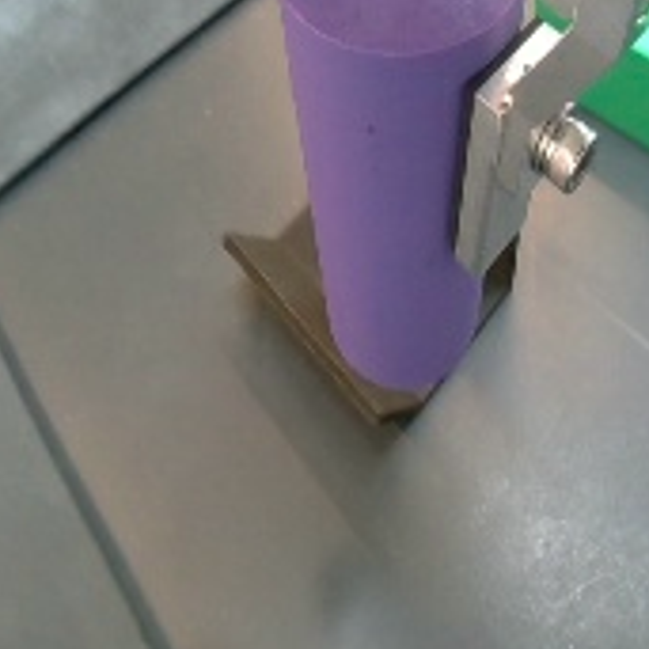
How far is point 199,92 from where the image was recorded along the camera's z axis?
1.417 ft

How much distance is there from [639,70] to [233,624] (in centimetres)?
31.0

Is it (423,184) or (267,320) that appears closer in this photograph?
(423,184)

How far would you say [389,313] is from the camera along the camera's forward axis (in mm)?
153

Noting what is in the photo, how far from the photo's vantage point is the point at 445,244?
0.453ft

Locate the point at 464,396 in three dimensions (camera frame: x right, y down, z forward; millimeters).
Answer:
(73, 28, 306)

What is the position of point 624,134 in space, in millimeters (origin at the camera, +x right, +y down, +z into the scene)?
(189, -89, 352)

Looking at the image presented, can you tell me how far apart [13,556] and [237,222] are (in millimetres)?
180

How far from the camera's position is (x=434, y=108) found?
109 mm

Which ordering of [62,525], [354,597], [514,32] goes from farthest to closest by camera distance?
[62,525], [354,597], [514,32]

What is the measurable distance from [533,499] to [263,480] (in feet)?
0.434

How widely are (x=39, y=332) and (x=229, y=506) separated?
154mm

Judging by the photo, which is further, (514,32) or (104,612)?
(104,612)

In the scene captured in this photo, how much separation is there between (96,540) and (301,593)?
10.8 cm

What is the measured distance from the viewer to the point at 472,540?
0.911 feet

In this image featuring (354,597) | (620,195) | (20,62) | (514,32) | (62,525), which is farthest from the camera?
(20,62)

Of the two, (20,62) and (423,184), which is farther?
(20,62)

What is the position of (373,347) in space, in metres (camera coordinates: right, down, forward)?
(0.014, 0.005, 0.166)

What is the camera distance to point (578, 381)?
0.974ft

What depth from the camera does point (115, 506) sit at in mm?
317

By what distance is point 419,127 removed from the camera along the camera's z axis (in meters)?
0.111

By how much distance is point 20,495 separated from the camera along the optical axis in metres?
0.300

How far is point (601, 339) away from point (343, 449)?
143mm
